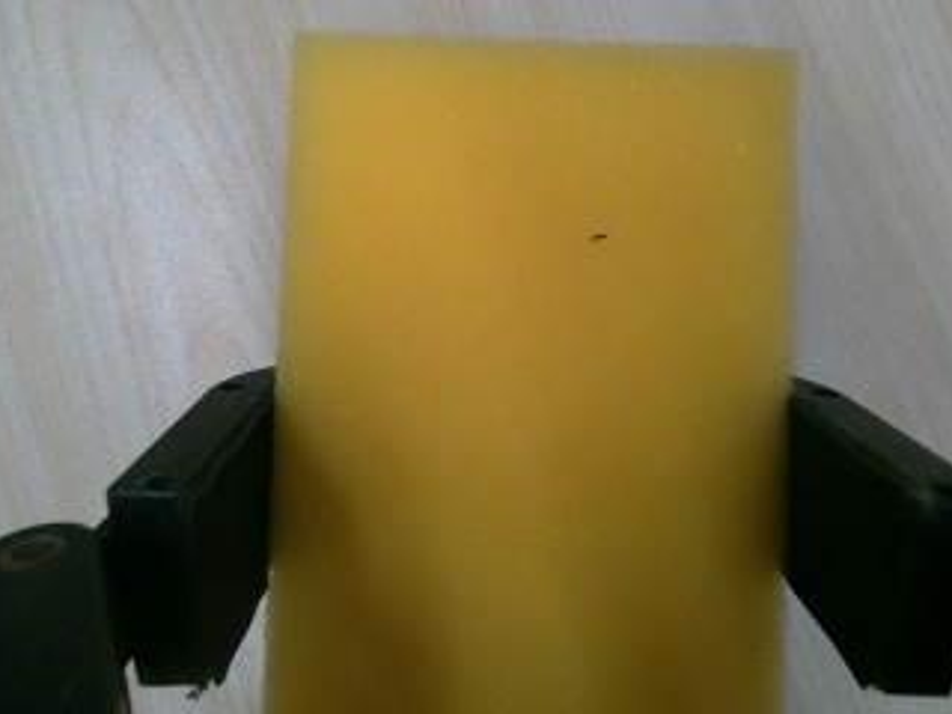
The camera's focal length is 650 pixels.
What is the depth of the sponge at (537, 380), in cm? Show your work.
True size: about 5.9 cm
Opposite edges: (280, 373), (783, 388)
Size in pixels = sqrt((783 - 280)^2 + (388 - 373)^2) = 503 px
Distance from the camera = focal length * true size / size in pixels = 650 * 5.9 / 503 = 7.6 cm
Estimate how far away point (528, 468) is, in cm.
7.3
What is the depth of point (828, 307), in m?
0.12
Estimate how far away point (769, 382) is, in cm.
7.5
